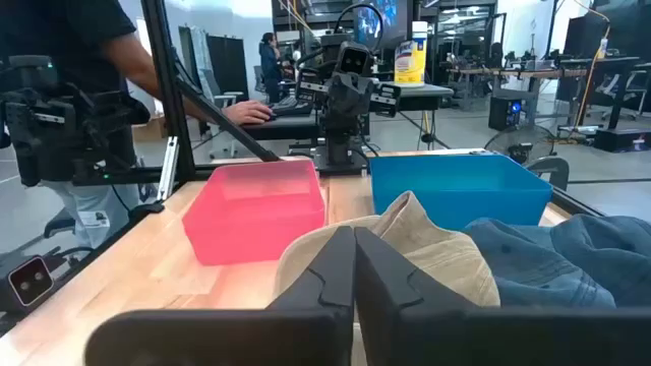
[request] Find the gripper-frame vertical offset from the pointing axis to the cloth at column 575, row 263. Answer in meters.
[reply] down by 0.134
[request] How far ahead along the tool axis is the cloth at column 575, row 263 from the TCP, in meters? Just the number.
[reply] 0.185
